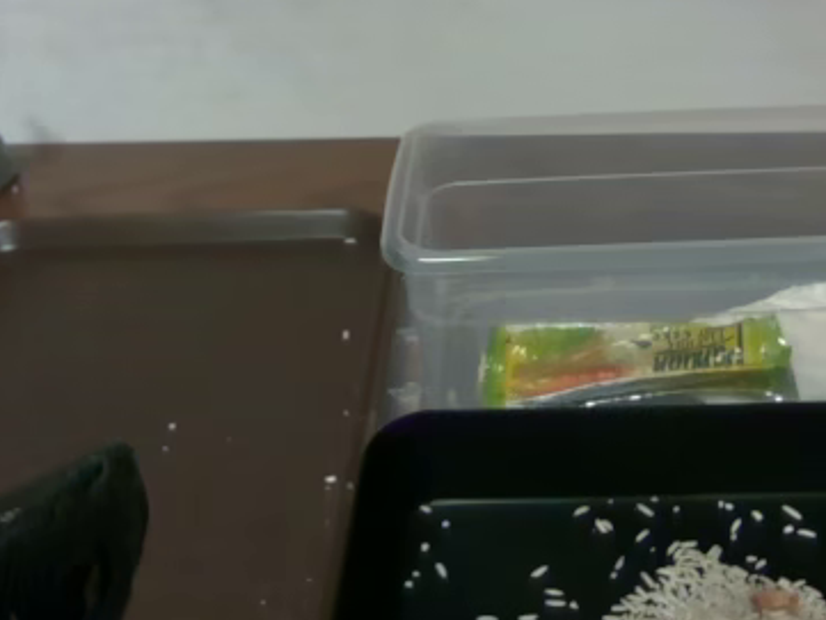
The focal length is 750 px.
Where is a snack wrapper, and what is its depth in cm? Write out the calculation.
Pixel: (575, 362)
Opposite edges: (483, 365), (790, 357)
Span in the image = √((790 - 483)² + (365 - 357)²) = 307 px
Real span ≈ 13.5 cm
Depth = focal length × real span / span in the image = 750 × 13.5 / 307 = 33.0 cm
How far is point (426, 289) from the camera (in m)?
0.27
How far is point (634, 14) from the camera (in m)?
0.58
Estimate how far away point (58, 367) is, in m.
0.37
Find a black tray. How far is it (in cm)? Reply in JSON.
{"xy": [502, 470], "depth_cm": 29.1}
